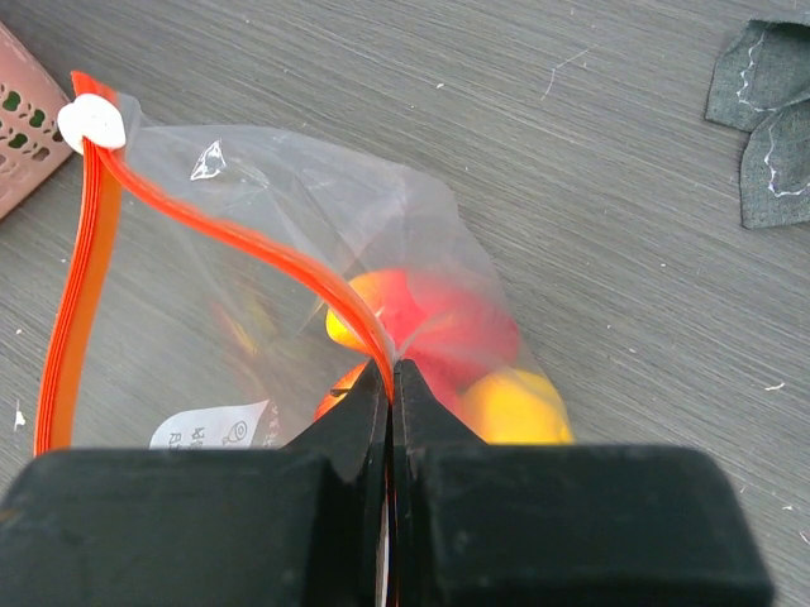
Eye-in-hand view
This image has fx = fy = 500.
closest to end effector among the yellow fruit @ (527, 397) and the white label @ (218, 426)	yellow fruit
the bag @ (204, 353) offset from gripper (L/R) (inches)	left 5.6
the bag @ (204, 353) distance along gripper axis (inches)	5.1
